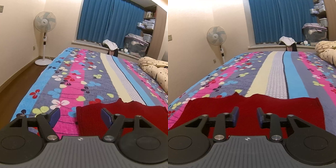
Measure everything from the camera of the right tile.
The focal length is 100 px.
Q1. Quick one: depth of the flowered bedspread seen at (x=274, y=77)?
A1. I'd say 61.6 centimetres.

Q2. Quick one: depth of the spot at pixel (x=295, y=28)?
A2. I'd say 213.4 centimetres.

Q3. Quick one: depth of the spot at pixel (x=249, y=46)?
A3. I'd say 213.6 centimetres.

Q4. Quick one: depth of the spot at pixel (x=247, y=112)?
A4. I'd say 33.2 centimetres.

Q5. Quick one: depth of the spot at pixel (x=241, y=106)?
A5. I'd say 36.3 centimetres.

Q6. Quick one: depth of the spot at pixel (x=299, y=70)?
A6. I'd say 68.5 centimetres.

